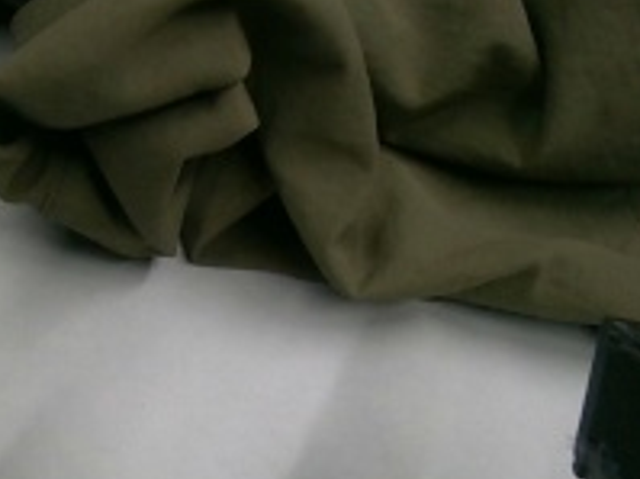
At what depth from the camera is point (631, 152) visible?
0.18m

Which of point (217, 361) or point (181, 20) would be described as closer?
point (181, 20)

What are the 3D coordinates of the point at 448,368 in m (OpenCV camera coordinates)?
(0.027, 0.029, 0.161)

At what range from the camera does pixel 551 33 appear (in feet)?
0.56

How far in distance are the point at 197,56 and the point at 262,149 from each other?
0.094 ft

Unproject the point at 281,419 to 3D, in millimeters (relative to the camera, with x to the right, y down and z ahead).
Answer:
(-8, 36, 138)

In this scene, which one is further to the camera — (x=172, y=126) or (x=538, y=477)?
(x=538, y=477)

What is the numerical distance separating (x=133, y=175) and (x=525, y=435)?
0.325ft

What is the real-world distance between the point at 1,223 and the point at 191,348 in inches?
1.94

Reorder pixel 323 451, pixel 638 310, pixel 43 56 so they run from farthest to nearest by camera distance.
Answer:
1. pixel 638 310
2. pixel 323 451
3. pixel 43 56

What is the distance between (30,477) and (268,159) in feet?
0.25

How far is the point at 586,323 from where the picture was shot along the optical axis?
0.17 metres

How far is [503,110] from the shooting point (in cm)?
17.7

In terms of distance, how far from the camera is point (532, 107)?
0.582 ft

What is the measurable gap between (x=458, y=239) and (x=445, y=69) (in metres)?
0.04

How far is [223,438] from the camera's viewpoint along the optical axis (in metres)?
0.13

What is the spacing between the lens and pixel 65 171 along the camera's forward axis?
132mm

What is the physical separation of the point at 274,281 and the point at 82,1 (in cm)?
7.2

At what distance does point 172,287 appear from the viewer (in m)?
0.15

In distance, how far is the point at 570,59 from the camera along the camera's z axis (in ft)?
0.56

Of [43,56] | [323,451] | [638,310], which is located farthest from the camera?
[638,310]

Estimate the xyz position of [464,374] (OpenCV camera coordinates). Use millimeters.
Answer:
(31, 30, 162)
